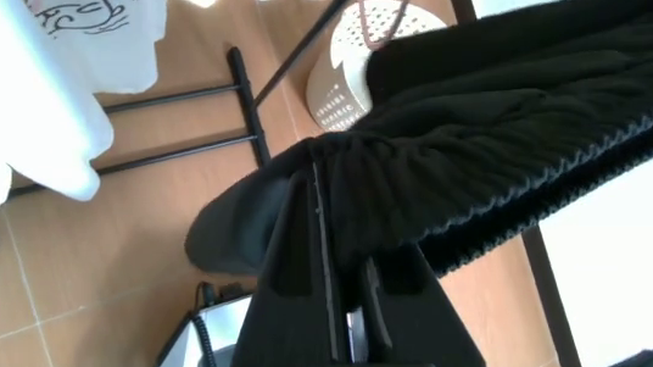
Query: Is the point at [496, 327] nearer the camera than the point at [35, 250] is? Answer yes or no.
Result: no
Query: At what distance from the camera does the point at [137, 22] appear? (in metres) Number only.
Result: 0.57
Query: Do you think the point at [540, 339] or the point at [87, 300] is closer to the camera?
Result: point at [87, 300]
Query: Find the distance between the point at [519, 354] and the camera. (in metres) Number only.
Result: 1.59
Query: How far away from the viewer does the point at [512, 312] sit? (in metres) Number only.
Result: 1.60
